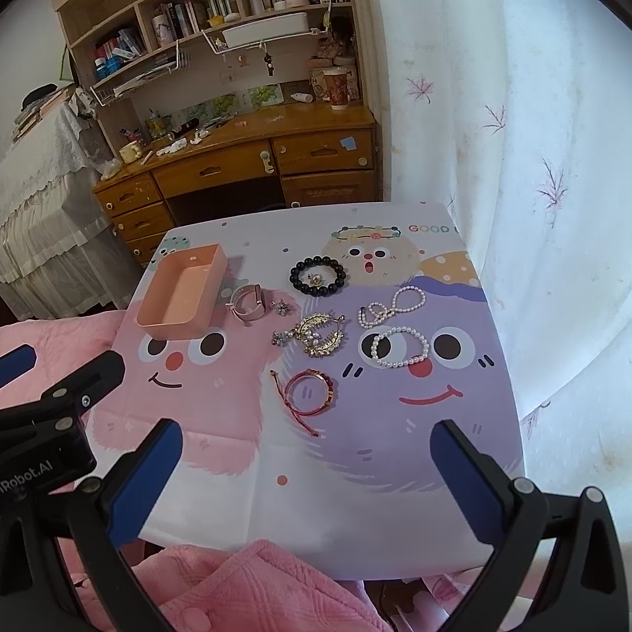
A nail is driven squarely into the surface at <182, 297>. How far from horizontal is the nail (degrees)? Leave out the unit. 89
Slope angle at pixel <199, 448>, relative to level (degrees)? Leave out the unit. 0
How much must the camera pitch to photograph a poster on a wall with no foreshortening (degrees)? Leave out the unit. 53
